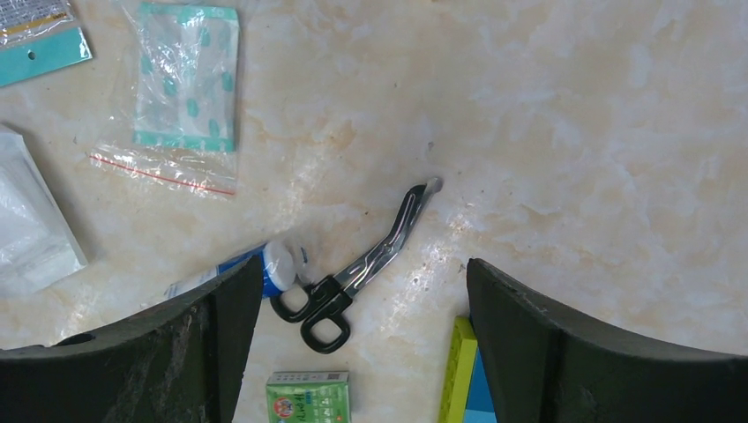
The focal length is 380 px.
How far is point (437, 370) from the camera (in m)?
0.27
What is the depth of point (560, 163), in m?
0.24
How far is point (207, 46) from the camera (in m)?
0.24
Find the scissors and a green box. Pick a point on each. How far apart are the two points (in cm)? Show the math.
Scissors: at (331, 294), depth ~ 26.3 cm
Green box: at (307, 396), depth ~ 26.4 cm
Gap in the image plane ~ 7.3 cm
Depth gap = 26.4 - 26.3 = 0.1 cm
Distance = sqrt(gap in the image plane**2 + depth gap**2) = sqrt(7.3**2 + 0.1**2) = 7.3 cm
